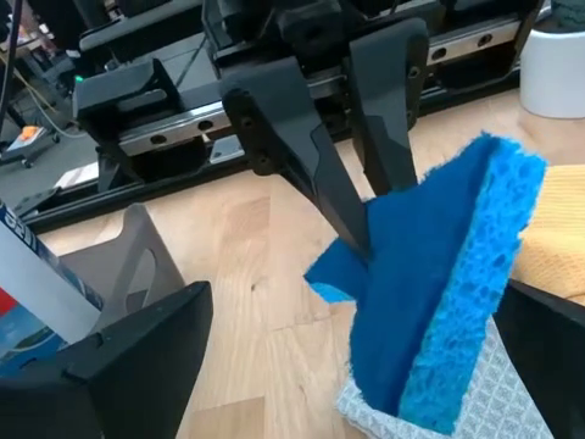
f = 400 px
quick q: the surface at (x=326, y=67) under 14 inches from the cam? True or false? true
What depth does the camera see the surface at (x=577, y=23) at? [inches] It's roughly 12.4 inches from the lens.
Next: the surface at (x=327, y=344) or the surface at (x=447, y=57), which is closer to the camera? The surface at (x=447, y=57) is in front.
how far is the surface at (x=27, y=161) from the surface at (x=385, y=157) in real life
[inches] roughly 171.0 inches
